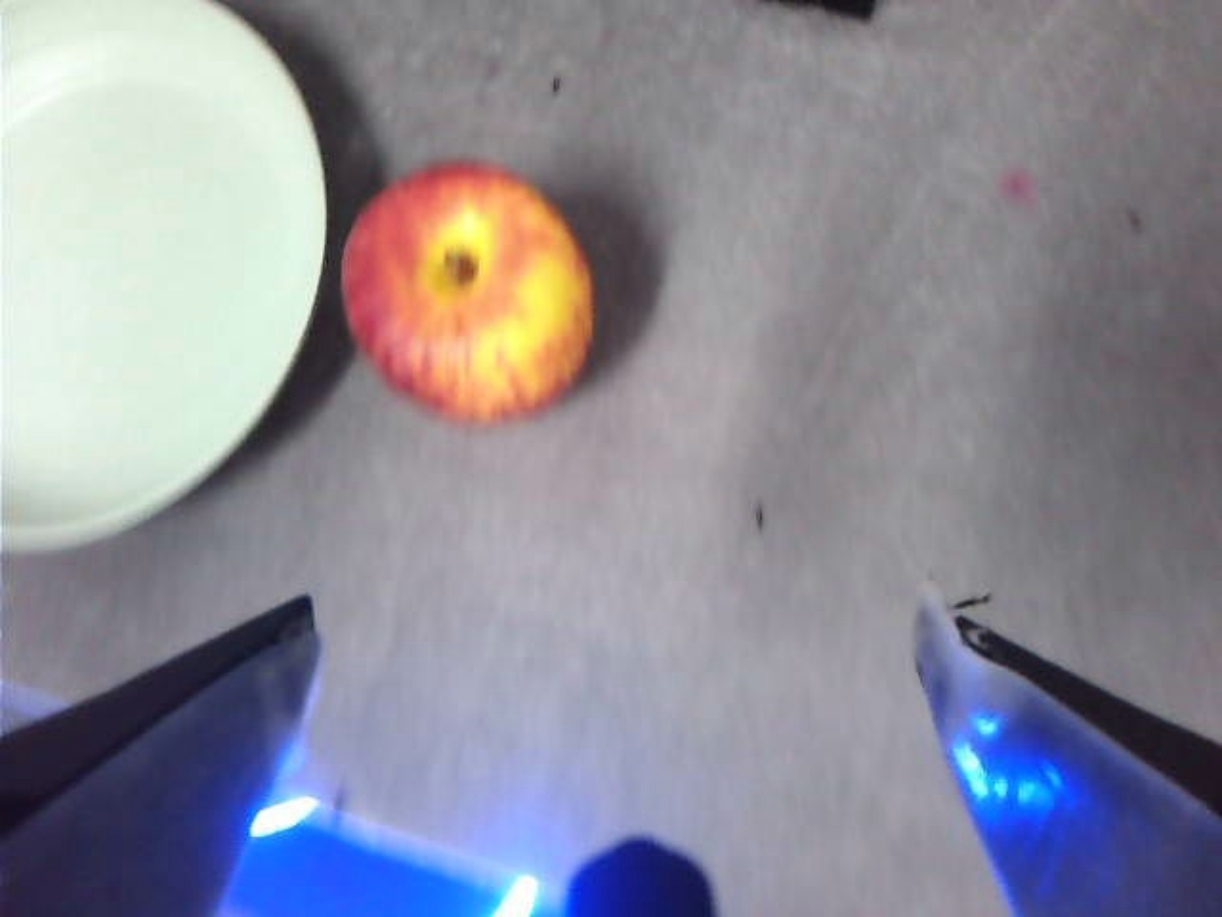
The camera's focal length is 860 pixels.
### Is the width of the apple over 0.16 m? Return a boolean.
false

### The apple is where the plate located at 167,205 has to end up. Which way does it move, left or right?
right

